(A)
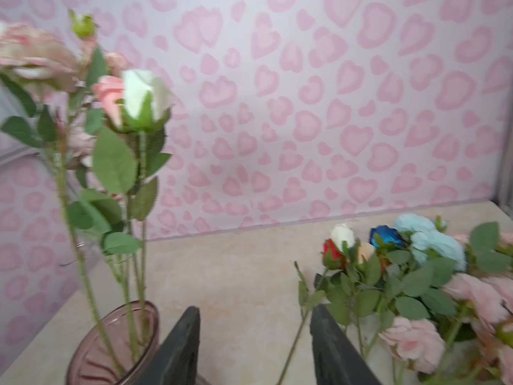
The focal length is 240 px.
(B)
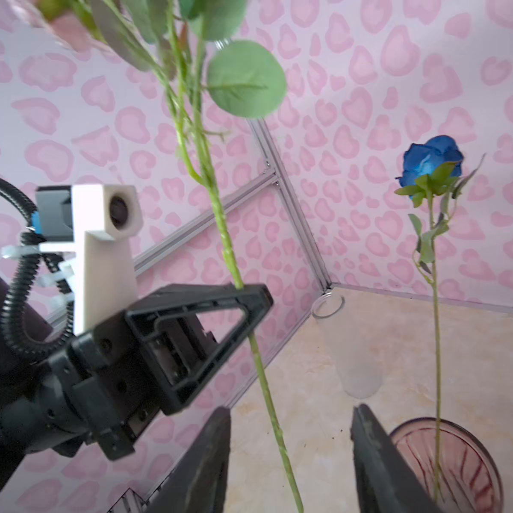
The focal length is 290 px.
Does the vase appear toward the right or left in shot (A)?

left

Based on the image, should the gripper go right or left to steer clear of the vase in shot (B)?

left

